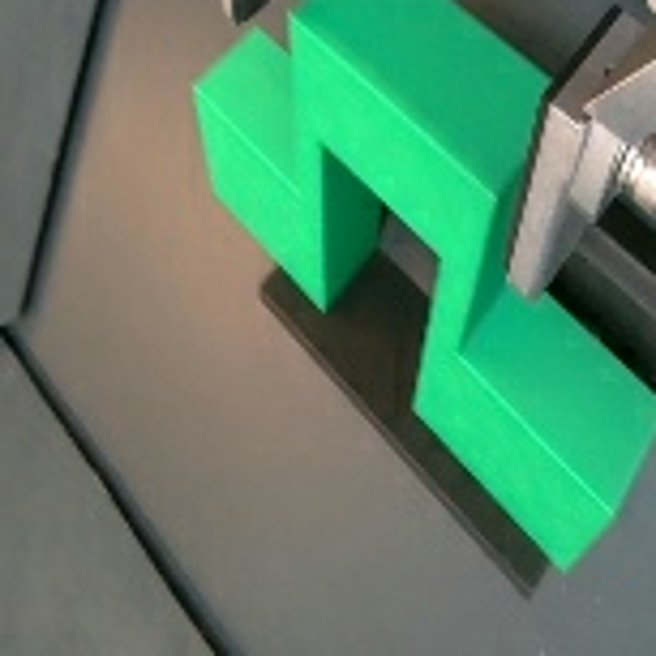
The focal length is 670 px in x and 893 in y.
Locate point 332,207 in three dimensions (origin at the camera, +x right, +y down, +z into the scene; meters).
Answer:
(0.001, -0.028, 0.205)

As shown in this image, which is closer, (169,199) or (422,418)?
(422,418)

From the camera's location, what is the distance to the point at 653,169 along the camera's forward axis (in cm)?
10.1

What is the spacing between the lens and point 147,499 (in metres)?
0.353

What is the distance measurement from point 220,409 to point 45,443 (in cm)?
11.7

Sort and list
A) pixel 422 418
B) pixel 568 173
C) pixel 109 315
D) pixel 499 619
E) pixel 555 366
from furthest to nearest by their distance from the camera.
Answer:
pixel 109 315 > pixel 499 619 > pixel 422 418 > pixel 555 366 > pixel 568 173

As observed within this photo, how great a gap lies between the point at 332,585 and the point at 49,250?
0.205 metres

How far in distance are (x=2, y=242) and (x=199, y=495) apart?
14.9 centimetres

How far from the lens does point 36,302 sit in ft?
1.250

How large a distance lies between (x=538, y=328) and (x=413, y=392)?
55 mm

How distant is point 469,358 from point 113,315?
221mm

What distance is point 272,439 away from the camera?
0.993ft

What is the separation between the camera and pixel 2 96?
1.068 feet

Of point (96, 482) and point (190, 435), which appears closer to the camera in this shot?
point (190, 435)

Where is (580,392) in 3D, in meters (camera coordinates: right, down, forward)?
(0.069, 0.013, 0.181)

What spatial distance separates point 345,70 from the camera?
152 mm

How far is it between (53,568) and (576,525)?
26.7 cm

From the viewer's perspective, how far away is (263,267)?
291 mm

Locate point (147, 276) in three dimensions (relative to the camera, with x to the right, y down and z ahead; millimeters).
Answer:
(-88, -19, 330)

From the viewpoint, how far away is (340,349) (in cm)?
23.6

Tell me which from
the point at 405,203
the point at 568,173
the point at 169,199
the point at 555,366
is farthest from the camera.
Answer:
the point at 169,199

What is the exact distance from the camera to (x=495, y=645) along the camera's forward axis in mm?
259

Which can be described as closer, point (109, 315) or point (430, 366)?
point (430, 366)
